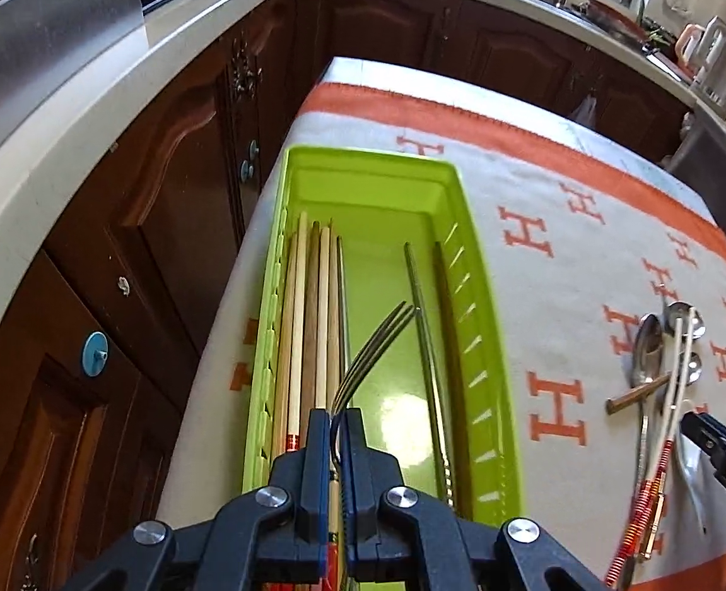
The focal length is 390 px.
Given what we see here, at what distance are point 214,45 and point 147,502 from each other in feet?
1.783

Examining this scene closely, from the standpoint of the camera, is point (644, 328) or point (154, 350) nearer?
point (644, 328)

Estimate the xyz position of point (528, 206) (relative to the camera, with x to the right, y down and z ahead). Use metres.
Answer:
(0.149, -0.080, 0.319)

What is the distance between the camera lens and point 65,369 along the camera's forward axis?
21.1 cm

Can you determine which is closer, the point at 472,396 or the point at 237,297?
the point at 472,396

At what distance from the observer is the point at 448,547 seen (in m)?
0.062

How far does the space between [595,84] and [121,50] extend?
1.023 meters

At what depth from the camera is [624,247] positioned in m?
0.322

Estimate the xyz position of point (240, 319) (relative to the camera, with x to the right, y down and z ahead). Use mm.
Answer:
(-71, 13, 215)

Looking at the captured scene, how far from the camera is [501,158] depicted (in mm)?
356

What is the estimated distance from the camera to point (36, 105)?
0.547ft

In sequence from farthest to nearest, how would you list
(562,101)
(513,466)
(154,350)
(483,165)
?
(562,101)
(154,350)
(483,165)
(513,466)

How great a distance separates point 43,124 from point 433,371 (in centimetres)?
27.9

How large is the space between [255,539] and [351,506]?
2.3 cm

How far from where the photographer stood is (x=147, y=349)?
1.154 ft

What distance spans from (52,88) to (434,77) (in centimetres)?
44.1

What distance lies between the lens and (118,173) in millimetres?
248

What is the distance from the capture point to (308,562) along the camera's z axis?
0.062 m

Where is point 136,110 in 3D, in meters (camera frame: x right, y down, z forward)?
(-0.159, -0.138, 0.223)

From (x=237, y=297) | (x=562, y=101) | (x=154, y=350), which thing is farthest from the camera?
(x=562, y=101)

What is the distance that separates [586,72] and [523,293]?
0.873m

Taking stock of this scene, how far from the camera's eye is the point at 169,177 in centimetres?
35.0
